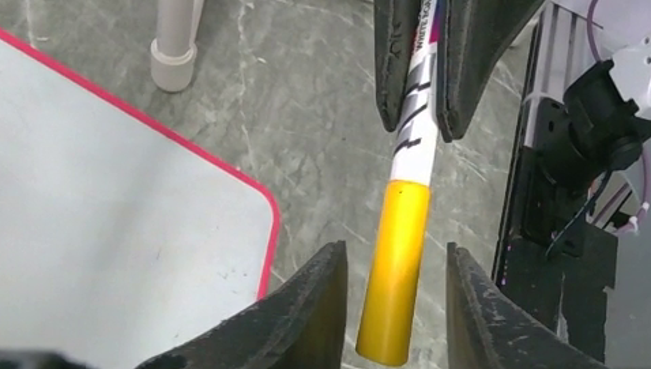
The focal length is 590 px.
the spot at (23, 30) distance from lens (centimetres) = 55.4
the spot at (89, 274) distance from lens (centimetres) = 36.8
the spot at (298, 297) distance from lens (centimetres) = 10.4
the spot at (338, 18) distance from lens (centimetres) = 66.0
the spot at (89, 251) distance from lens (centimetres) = 37.2
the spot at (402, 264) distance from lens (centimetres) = 13.0
